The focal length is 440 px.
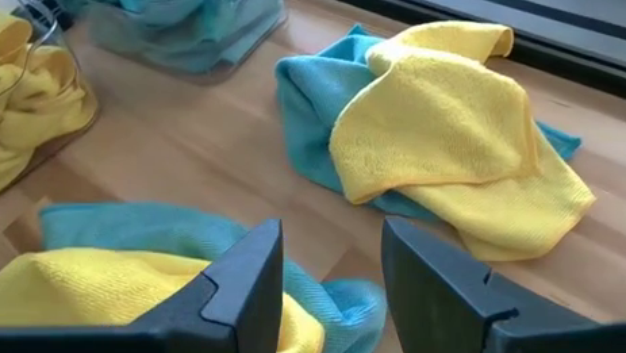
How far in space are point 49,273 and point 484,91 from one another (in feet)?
1.00

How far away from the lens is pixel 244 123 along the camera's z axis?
407mm

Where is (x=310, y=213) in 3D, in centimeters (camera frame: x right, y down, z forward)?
(-0.2, 2.8, 34.2)

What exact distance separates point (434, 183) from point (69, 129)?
0.33 m

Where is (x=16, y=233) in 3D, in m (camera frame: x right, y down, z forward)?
(-0.254, 0.049, 0.366)

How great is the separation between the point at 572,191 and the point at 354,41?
8.32 inches

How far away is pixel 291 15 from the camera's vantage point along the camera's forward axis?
1.630ft

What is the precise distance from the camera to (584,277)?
0.947 feet

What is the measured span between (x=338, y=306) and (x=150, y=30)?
341mm

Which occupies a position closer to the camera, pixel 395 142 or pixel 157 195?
pixel 395 142

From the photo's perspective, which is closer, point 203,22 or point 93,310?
point 93,310

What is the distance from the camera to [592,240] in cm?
30.2

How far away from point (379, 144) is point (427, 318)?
235 mm

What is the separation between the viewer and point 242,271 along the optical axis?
0.07 metres

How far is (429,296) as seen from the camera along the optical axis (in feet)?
0.26

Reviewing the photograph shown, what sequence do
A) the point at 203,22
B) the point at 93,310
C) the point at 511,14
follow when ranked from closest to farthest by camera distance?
the point at 93,310, the point at 203,22, the point at 511,14

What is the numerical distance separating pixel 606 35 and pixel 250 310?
1977 millimetres

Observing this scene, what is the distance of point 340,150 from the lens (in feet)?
1.02

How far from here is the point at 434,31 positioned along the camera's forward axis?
1.261 ft

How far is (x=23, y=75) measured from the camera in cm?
35.6

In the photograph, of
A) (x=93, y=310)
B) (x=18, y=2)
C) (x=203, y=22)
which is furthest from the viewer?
(x=18, y=2)

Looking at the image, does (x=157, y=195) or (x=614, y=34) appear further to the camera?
(x=614, y=34)

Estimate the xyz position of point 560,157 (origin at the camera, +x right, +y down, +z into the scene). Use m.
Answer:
(0.178, -0.014, 0.322)
